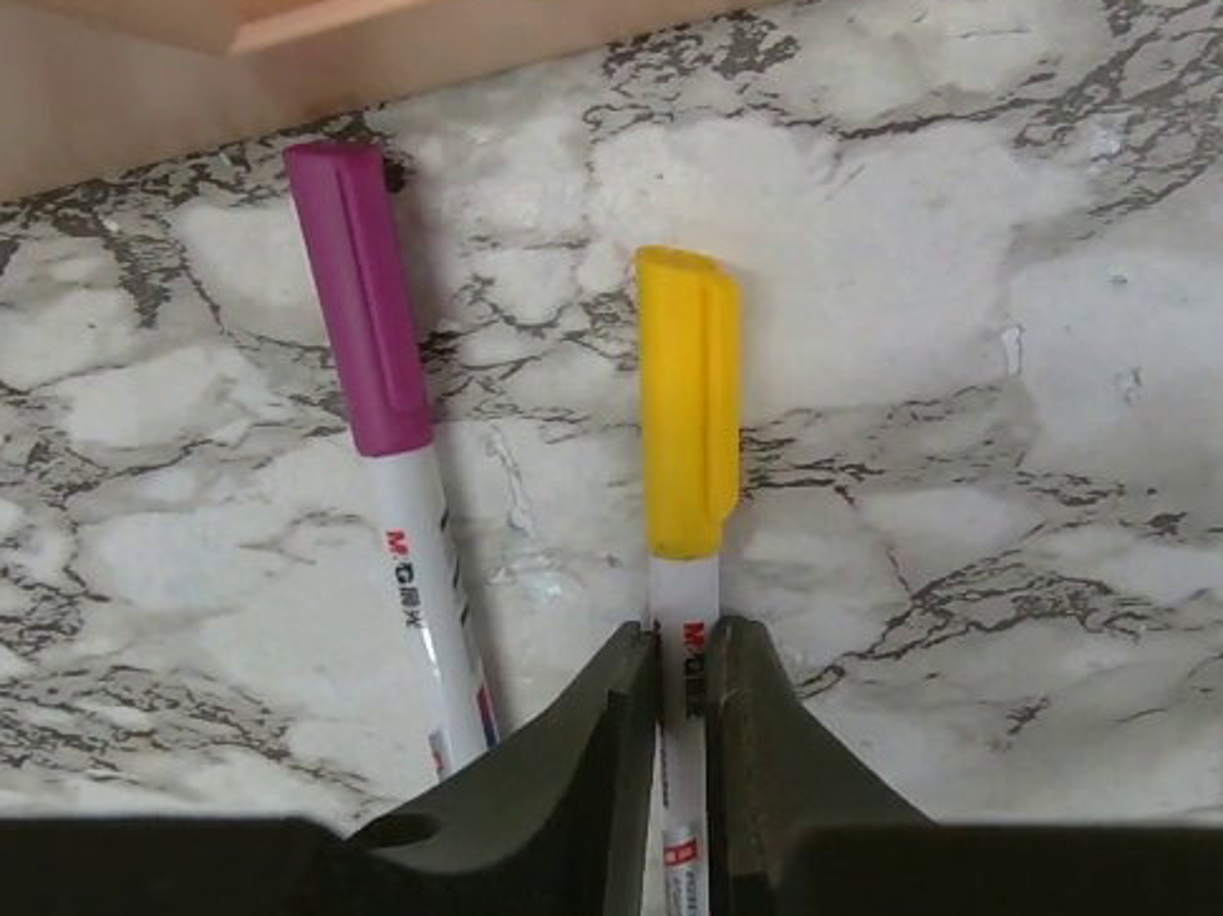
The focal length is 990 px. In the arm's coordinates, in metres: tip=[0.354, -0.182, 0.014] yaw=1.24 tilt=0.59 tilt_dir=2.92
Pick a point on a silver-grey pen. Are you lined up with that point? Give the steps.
Silver-grey pen: pixel (687, 596)
Going straight down, the gripper lands at: (685, 643)
Gap right in the picture ~ 0.001 m
Gap up in the picture ~ 0.010 m
Picture right, in the arm's axes = (cos(yaw), sin(yaw)) = (cos(1.24), sin(1.24)) = (0.325, 0.946)
Picture up, in the arm's axes = (-sin(yaw), cos(yaw)) = (-0.946, 0.325)
Move = gap right * picture right + gap up * picture up = 0.001 * (0.325, 0.946) + 0.010 * (-0.946, 0.325) = (-0.009, 0.004) m
Target = tip + move = (0.354, -0.182) + (-0.009, 0.004) = (0.345, -0.178) m
Length of the move = sqrt((-0.009)**2 + 0.004**2) = 0.010 m
Lined up (within 0.02 m)? 0.010 < 0.02, so yes
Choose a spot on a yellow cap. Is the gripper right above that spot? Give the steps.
Yellow cap: pixel (689, 394)
Going straight down, the gripper lands at: (685, 643)
Gap right in the picture ~ 0.002 m
Gap up in the picture ~ 0.039 m
Picture right, in the arm's axes = (cos(yaw), sin(yaw)) = (cos(1.24), sin(1.24)) = (0.325, 0.946)
Picture up, in the arm's axes = (-sin(yaw), cos(yaw)) = (-0.946, 0.325)
Move = gap right * picture right + gap up * picture up = 0.002 * (0.325, 0.946) + 0.039 * (-0.946, 0.325) = (-0.036, 0.015) m
Target = tip + move = (0.354, -0.182) + (-0.036, 0.015) = (0.318, -0.167) m
Length of the move = sqrt((-0.036)**2 + 0.015**2) = 0.039 m
Lined up (within 0.02 m)? 0.039 >= 0.02, so no
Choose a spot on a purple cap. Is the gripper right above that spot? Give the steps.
Purple cap: pixel (361, 293)
Going straight down, the gripper lands at: (685, 643)
Gap right in the picture ~ -0.041 m
Gap up in the picture ~ 0.052 m
Picture right, in the arm's axes = (cos(yaw), sin(yaw)) = (cos(1.24), sin(1.24)) = (0.325, 0.946)
Picture up, in the arm's axes = (-sin(yaw), cos(yaw)) = (-0.946, 0.325)
Move = gap right * picture right + gap up * picture up = -0.041 * (0.325, 0.946) + 0.052 * (-0.946, 0.325) = (-0.063, -0.022) m
Target = tip + move = (0.354, -0.182) + (-0.063, -0.022) = (0.291, -0.204) m
Length of the move = sqrt((-0.063)**2 + (-0.022)**2) = 0.067 m
Lined up (within 0.02 m)? 0.067 >= 0.02, so no
